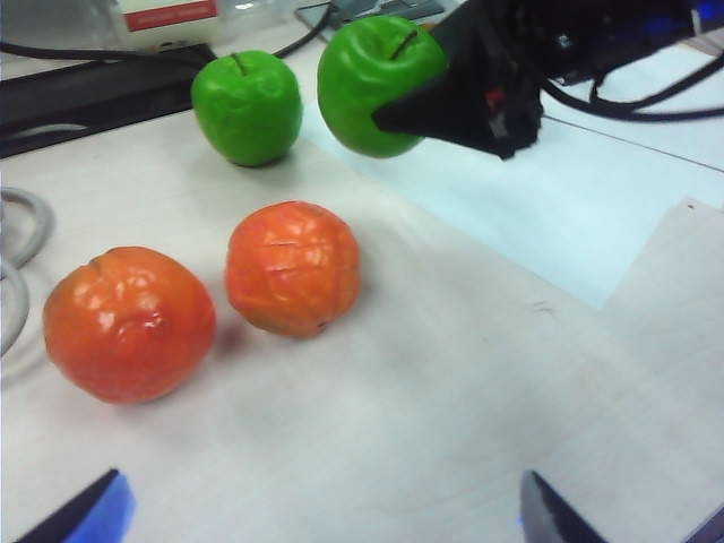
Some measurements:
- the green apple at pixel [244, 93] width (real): 7.4 centimeters
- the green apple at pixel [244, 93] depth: 35.2 centimeters
